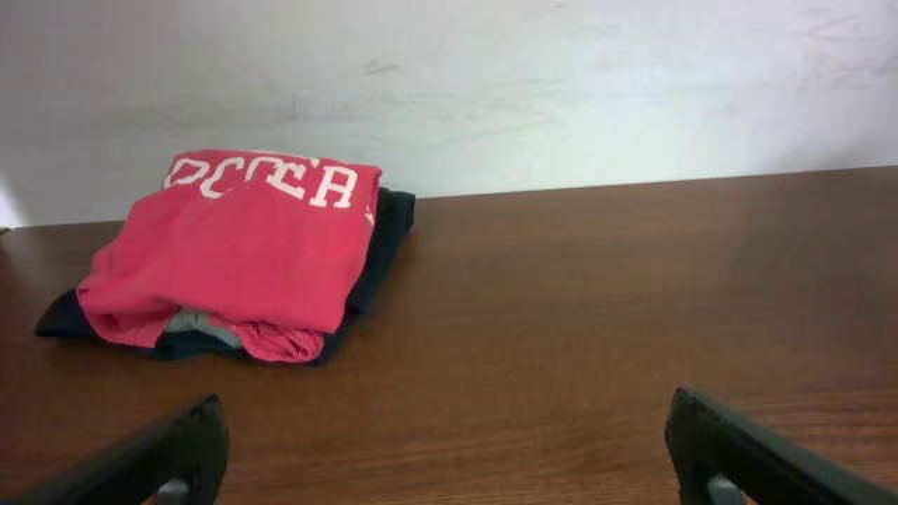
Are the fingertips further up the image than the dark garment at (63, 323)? no
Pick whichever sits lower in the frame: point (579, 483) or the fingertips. point (579, 483)
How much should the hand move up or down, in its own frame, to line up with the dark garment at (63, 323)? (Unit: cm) down: 15.2 cm
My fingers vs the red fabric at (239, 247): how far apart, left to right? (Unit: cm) left: 15.9 cm
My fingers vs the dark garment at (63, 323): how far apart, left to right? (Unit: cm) left: 33.1 cm
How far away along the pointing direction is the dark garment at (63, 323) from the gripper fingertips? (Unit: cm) about 24.9 cm
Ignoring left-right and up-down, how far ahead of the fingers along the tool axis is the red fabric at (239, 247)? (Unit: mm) about 239 mm
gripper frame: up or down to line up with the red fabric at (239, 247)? down
